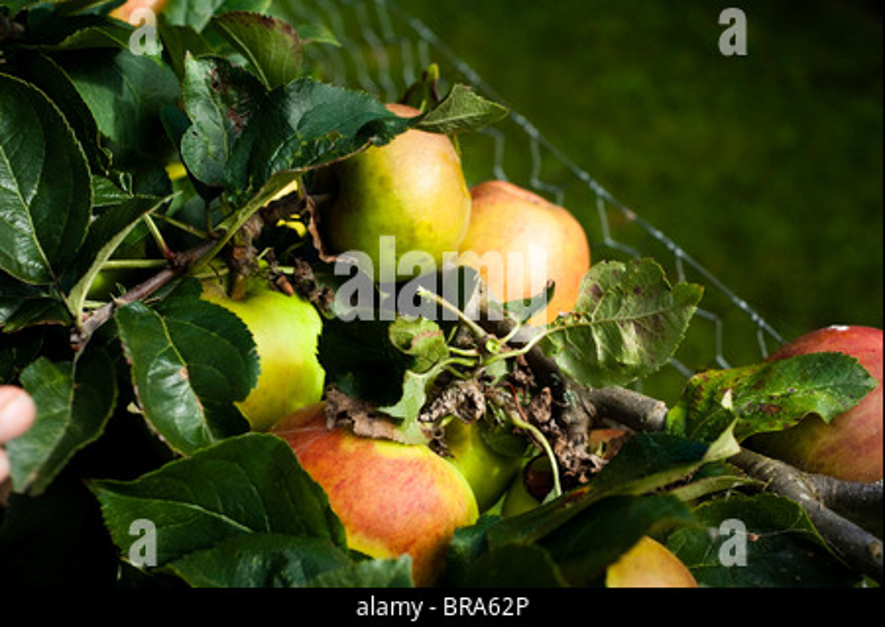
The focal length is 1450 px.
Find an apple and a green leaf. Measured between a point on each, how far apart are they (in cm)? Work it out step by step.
Apple: pixel (384, 490), depth ~ 51.8 cm
Green leaf: pixel (221, 500), depth ~ 49.4 cm
Difference across the image ~ 5.4 cm
Depth difference = 51.8 - 49.4 = 2.4 cm
Distance = sqrt(difference across the image**2 + depth difference**2) = sqrt(5.4**2 + 2.4**2) = 5.9 cm
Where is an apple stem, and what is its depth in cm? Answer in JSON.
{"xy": [533, 433], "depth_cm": 55.1}
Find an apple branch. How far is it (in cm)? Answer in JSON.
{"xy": [764, 468], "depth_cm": 54.3}
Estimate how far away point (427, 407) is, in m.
0.541
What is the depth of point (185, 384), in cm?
50.2
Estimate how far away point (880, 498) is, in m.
0.527
